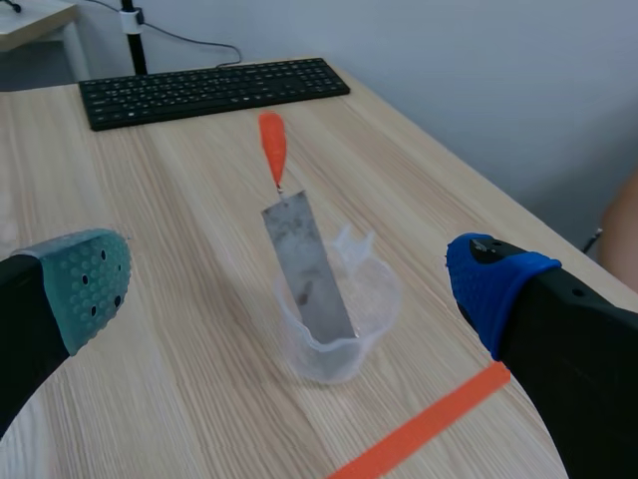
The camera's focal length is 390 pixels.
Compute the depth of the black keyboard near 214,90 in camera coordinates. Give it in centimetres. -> 61.3 cm.
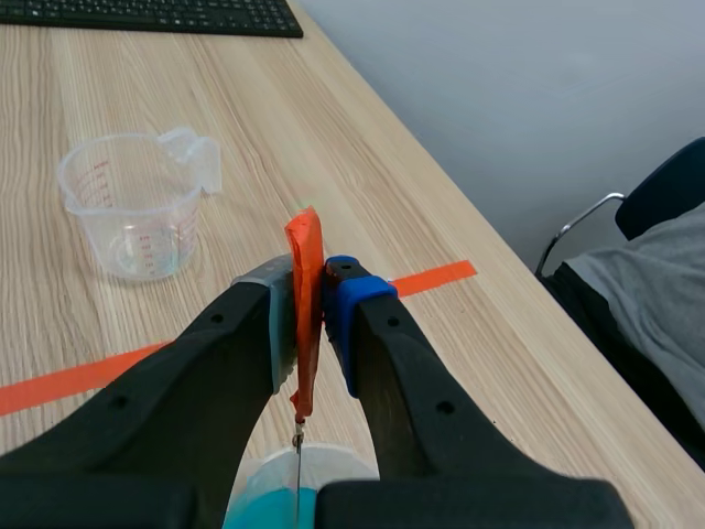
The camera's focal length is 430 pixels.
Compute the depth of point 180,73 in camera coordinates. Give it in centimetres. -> 55.3 cm.
